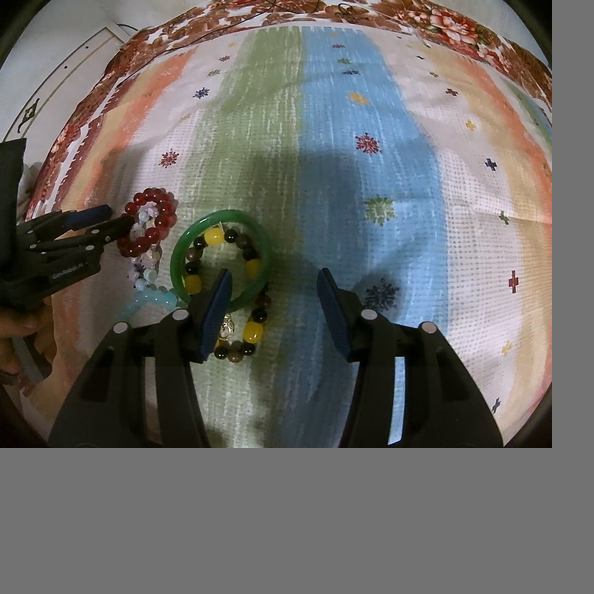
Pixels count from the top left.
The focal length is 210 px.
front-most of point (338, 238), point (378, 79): point (338, 238)
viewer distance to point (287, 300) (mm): 126
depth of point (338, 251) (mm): 130
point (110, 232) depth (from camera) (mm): 137
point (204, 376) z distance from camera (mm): 113
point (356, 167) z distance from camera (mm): 148
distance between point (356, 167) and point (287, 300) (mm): 107
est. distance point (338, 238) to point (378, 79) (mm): 207
